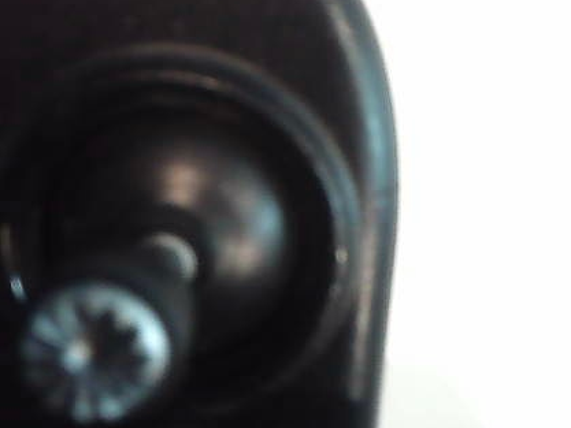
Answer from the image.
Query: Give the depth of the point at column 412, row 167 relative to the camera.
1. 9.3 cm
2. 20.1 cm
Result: 1. 9.3 cm
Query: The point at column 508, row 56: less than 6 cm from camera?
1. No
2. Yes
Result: 1. No
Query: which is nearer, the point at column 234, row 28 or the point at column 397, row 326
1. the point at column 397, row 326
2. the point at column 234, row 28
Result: 2. the point at column 234, row 28
